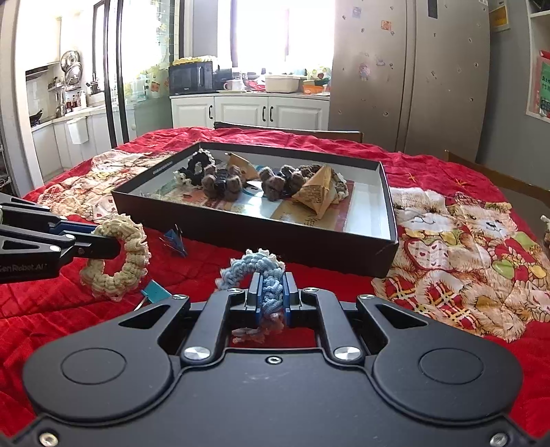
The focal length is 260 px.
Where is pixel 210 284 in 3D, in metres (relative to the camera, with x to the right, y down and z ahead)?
(-0.053, 0.058, 0.206)

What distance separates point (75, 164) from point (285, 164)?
132.97 inches

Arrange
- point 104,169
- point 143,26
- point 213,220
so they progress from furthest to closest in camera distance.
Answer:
point 143,26 > point 104,169 > point 213,220

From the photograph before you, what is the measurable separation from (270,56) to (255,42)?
206mm

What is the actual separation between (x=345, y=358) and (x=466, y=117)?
152.6 cm

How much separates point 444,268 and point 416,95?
1.248 m

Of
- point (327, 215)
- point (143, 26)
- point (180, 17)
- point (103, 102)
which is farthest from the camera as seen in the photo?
point (103, 102)

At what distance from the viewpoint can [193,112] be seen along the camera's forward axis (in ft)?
6.306

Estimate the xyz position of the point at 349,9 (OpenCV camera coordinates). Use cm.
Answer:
(39.3, -106.6, 95.6)

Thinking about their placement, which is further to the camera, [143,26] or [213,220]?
[143,26]

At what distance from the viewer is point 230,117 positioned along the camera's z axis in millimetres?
1854

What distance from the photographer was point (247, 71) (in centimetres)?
193.0

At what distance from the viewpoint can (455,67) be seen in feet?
2.997

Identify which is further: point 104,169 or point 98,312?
point 104,169

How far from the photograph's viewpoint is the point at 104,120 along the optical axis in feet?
6.564

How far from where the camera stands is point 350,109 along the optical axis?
4.087ft

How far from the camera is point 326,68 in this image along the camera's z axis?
1656mm

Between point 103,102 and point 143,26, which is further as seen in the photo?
point 103,102

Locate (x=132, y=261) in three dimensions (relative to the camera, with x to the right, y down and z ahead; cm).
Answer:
(-10.9, 3.5, 17.6)

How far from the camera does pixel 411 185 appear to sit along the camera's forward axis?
0.376 meters

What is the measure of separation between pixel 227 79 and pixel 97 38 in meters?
2.489

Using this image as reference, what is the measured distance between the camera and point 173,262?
0.742 feet
